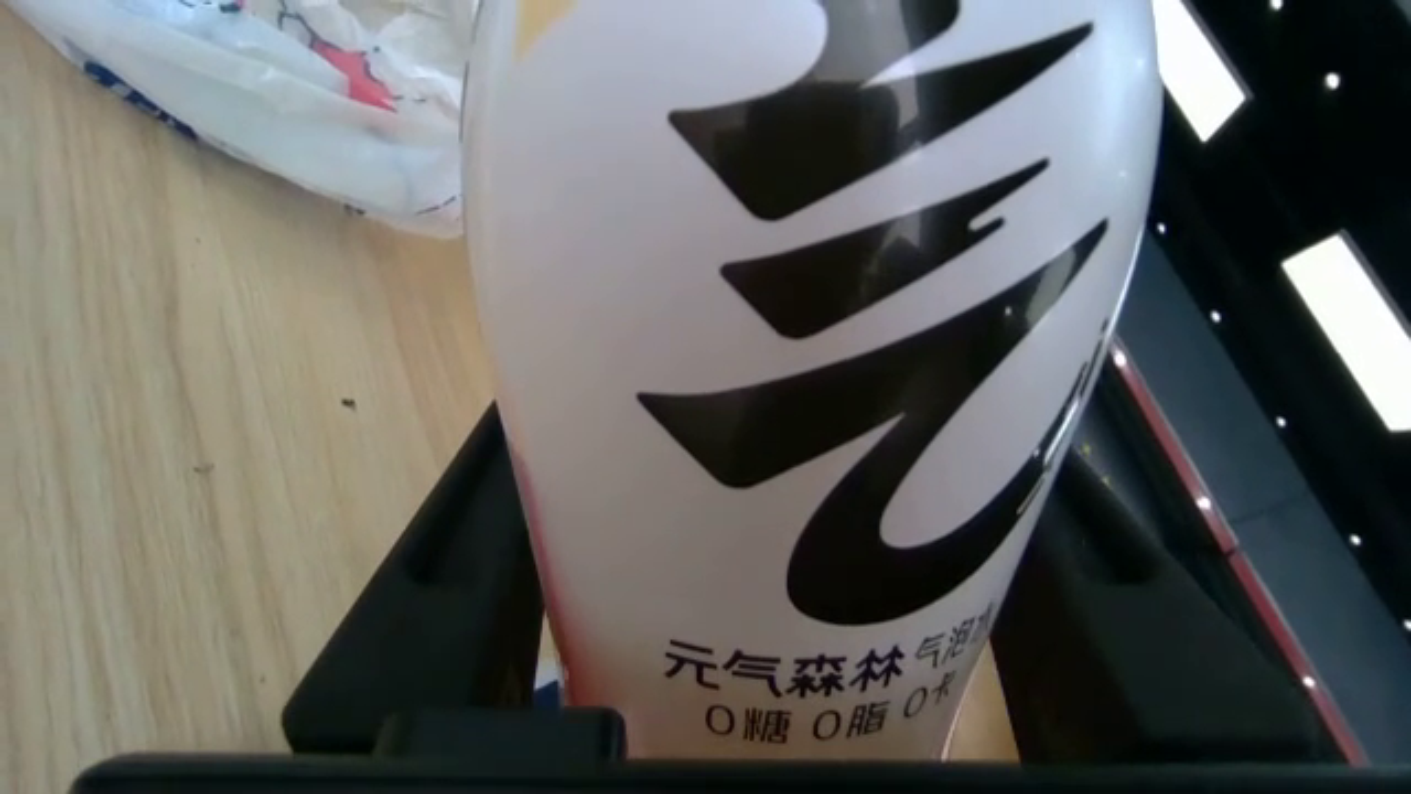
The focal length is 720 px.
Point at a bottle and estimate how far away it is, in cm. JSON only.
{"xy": [805, 190], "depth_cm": 5.5}
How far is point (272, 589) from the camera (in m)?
0.174
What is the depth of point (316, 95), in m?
0.212
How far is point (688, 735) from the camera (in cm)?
8.1
